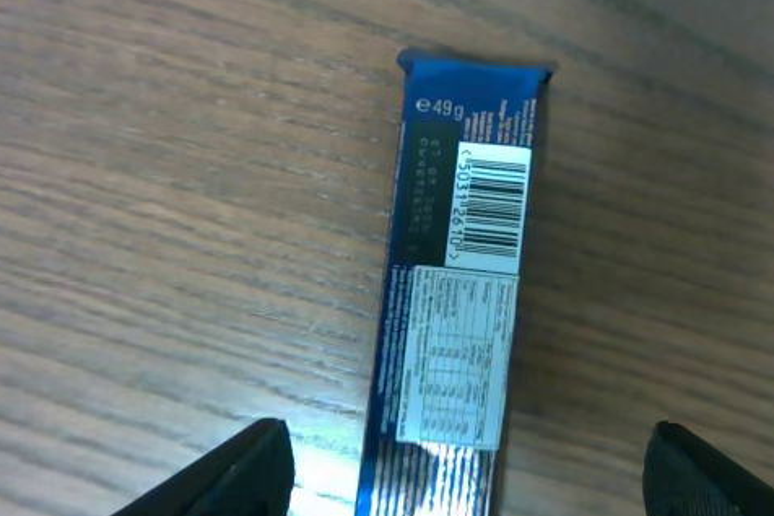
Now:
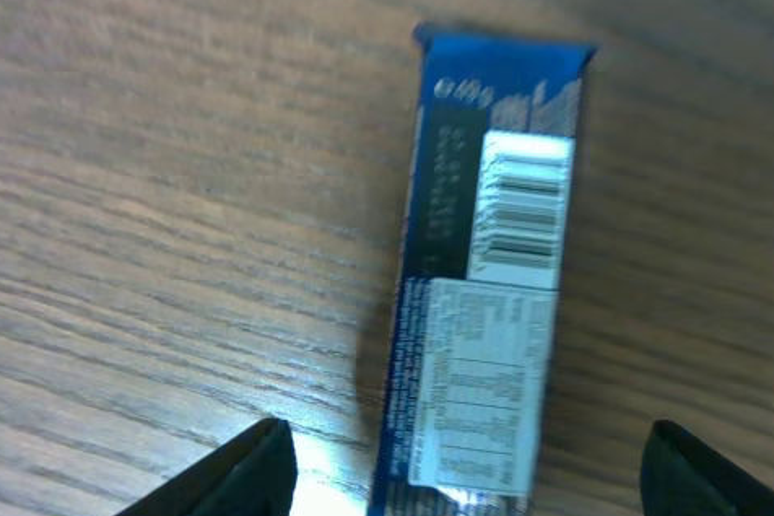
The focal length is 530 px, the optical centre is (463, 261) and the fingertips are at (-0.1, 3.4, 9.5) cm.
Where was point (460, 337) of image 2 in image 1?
[439, 315]
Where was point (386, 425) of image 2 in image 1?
[376, 390]
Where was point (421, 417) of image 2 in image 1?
[406, 383]
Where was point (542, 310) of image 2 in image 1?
[508, 291]
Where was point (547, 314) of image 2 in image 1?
[512, 295]
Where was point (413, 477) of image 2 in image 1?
[400, 434]
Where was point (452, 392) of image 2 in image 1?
[432, 362]
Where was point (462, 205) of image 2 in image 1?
[439, 204]
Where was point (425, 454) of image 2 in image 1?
[409, 415]
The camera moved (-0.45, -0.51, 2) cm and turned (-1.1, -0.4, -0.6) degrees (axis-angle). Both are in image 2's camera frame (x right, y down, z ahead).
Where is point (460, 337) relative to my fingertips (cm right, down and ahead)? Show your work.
In image 1: (439, 315)
Lens distortion: small
Corrected for the turn = (439, 315) rotated by (1.1, 0.4, 0.6) degrees = (442, 304)
Shift in y = 304 − 337 = -33 px
Pixels from centre = 304 − 261 = 43 px
Depth = (focal length × move down − pixels from centre × move ahead) ÷ shift = (530 × (-0.51) − 43 × 2) ÷ (-33) = (-270.3 − 86) ÷ (-33) = -356.3 ÷ (-33) = 10.8 cm
Right of the camera = (x − centre x) × depth ÷ focal length = (460 − 463) × 10.8 ÷ 530 = -0.1 cm
Down from the camera = (y − centre y) × depth ÷ focal length = (337 − 261) × 10.8 ÷ 530 = 1.5 cm
Offset = (right, down, depth) − fingertips = (-0.1, 1.5, 10.8) − (-0.1, 3.4, 9.5) = (0.0, -1.9, 1.3) cm
If I closed now, would that point be between the fingertips? no
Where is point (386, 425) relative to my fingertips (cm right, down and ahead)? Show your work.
In image 1: (376, 390)
Lens distortion: small
Corrected for the turn = (376, 390) rotated by (1.1, 0.4, 0.6) degrees = (379, 378)
Shift in y = 378 − 425 = -47 px
Pixels from centre = 378 − 261 = 117 px
Depth = (focal length × move down − pixels from centre × move ahead) ÷ shift = (530 × (-0.51) − 117 × 2) ÷ (-47) = (-270.3 − 234) ÷ (-47) = -504.3 ÷ (-47) = 10.7 cm
Right of the camera = (x − centre x) × depth ÷ focal length = (386 − 463) × 10.7 ÷ 530 = -1.6 cm
Down from the camera = (y − centre y) × depth ÷ focal length = (425 − 261) × 10.7 ÷ 530 = 3.3 cm
Offset = (right, down, depth) − fingertips = (-1.6, 3.3, 10.7) − (-0.1, 3.4, 9.5) = (-1.5, -0.1, 1.2) cm
If I closed now, would that point be between the fingertips? maybe
